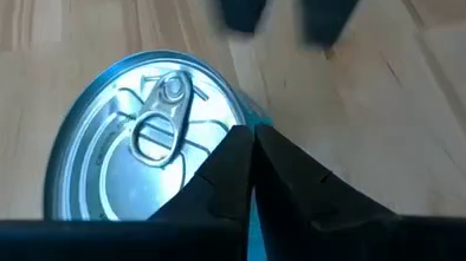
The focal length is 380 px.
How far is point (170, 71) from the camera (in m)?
0.130
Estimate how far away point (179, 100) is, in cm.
12.7
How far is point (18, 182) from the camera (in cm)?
17.6
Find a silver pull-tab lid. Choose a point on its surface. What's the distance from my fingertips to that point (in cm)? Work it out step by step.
Where the fingertips would meet: pixel (254, 145), depth ≈ 11.0 cm
Silver pull-tab lid: pixel (170, 98), depth ≈ 12.8 cm
Ahead = object depth - fingertip depth = 12.8 - 11.0 = 1.8 cm
Right of the fingertips ≈ -2.6 cm
Down from the fingertips ≈ -1.2 cm
Distance = √(ahead² + right² + down²) = √(1.8² + (-2.6)² + (-1.2)²) = 3.4 cm
